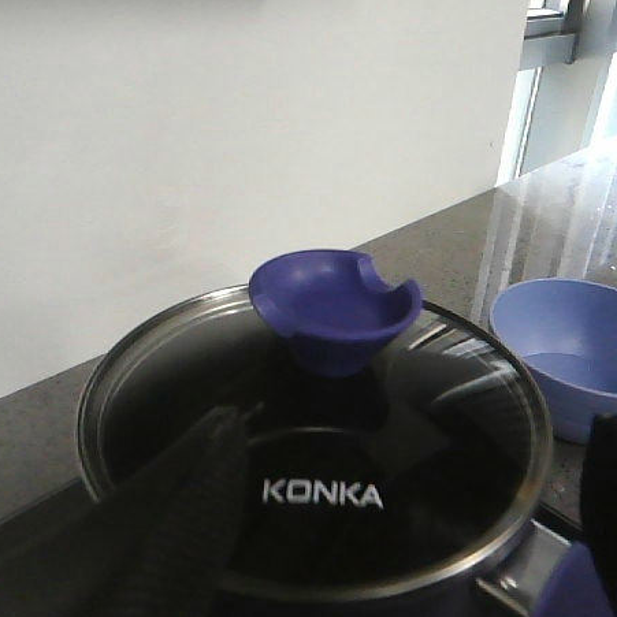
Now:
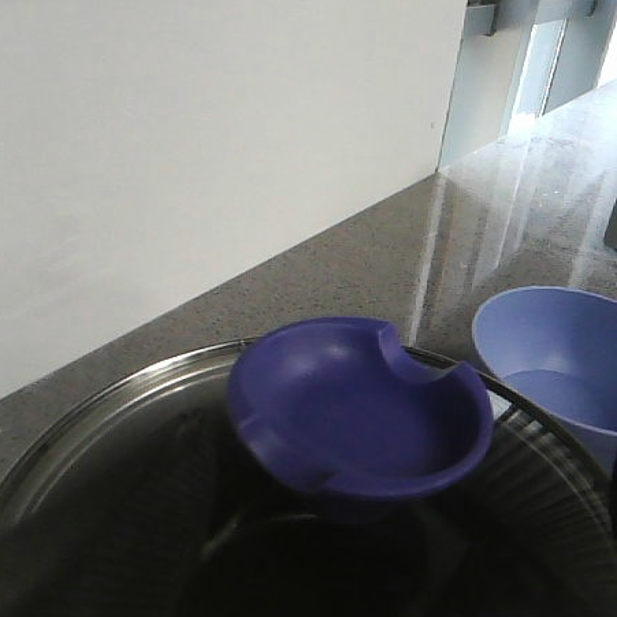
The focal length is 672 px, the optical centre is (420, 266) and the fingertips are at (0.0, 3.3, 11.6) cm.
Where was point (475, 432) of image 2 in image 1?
[405, 313]
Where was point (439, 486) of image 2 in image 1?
[370, 336]
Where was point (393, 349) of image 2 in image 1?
[368, 270]
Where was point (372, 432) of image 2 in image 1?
[336, 316]
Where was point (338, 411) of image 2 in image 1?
[320, 303]
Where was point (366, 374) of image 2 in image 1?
[346, 285]
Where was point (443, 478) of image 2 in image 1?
[374, 331]
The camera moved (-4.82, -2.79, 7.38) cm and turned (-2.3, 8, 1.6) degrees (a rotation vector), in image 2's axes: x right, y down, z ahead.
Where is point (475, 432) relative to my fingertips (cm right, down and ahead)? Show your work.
Same point in image 1: (405, 313)
Lens distortion: small
Corrected for the turn = (405, 313) rotated by (2.3, -8, -1.6) degrees = (311, 288)
Disparity in x = 311 - 475 = -164 px
Pixels from centre = 311 - 420 = -109 px
Depth = (focal length * move right - pixels from centre * move ahead) / disparity = (672 * (-4.82) - (-109) * 7.38) / (-164) = (-3239.04 - (-804.42)) / (-164) = -2434.62 / (-164) = 14.8 cm
Right of the camera = (x - centre x) * depth / focal length = (475 - 420) * 14.8 / 672 = 1.2 cm
Down from the camera = (y - centre y) * depth / focal length = (432 - 266) * 14.8 / 672 = 3.7 cm
From the fingertips = (right, down, depth) - fingertips = (1.2, 3.7, 14.8) - (0.0, 3.3, 11.6) = (1.2, 0.4, 3.2) cm
Between the fingers? no
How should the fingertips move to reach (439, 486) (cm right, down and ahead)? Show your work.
Same point in image 1: (370, 336)
Lens distortion: small
Corrected for the turn = (370, 336) rotated by (2.3, -8, -1.6) degrees = (276, 313)
Disparity in y = 313 - 486 = -173 px
Pixels from centre = 313 - 266 = 47 px
Depth = (focal length * move down - pixels from centre * move ahead) / disparity = (672 * (-2.79) - 47 * 7.38) / (-173) = (-1874.88 - 346.86) / (-173) = -2221.74 / (-173) = 12.8 cm
Right of the camera = (x - centre x) * depth / focal length = (439 - 420) * 12.8 / 672 = 0.4 cm
Down from the camera = (y - centre y) * depth / focal length = (486 - 266) * 12.8 / 672 = 4.2 cm
From the fingertips = (right, down, depth) - fingertips = (0.4, 4.2, 12.8) - (0.0, 3.3, 11.6) = (0.4, 0.9, 1.2) cm
Between the fingers? maybe
